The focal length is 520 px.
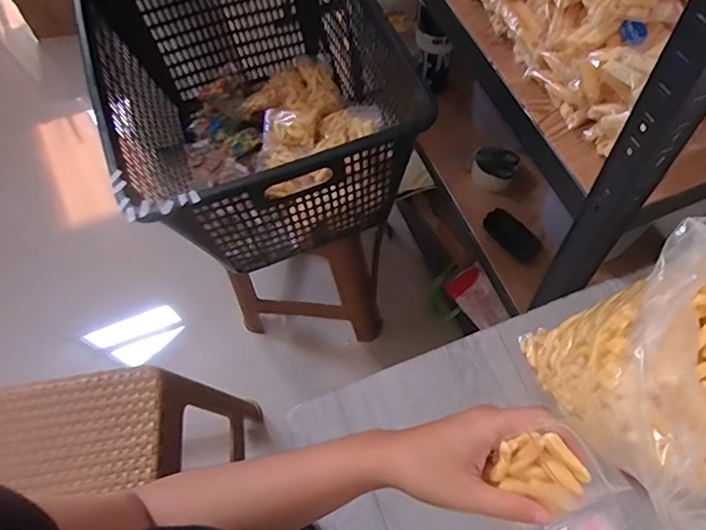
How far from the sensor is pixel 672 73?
1.186ft

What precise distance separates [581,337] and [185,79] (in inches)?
39.03

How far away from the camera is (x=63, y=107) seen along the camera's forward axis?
2388 mm

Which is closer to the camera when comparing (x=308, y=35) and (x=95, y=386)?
(x=95, y=386)

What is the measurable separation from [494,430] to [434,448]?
41mm

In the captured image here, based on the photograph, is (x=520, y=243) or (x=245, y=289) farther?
(x=245, y=289)

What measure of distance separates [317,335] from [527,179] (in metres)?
0.72

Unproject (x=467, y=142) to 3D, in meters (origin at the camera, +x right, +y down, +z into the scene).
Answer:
(0.258, -0.276, 1.136)

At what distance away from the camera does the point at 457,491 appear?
0.33 meters

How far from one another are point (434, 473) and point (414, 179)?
3.369ft

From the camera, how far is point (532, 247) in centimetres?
88.1

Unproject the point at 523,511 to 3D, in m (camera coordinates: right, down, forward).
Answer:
(0.106, 0.152, 0.314)

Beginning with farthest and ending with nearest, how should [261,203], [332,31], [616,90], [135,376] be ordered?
[332,31], [135,376], [261,203], [616,90]

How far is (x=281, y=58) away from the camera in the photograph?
1160mm

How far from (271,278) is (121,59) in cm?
54.1

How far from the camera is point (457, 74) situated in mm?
1084

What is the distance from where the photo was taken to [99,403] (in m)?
0.87

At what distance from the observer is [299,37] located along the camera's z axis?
3.762 ft

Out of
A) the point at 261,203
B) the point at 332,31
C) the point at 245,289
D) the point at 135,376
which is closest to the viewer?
the point at 261,203

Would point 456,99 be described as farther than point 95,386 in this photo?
Yes

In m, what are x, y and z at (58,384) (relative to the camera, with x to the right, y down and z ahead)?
(-0.478, 0.195, 0.900)

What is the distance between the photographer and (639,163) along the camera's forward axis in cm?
44.0

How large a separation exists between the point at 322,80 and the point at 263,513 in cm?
88.7
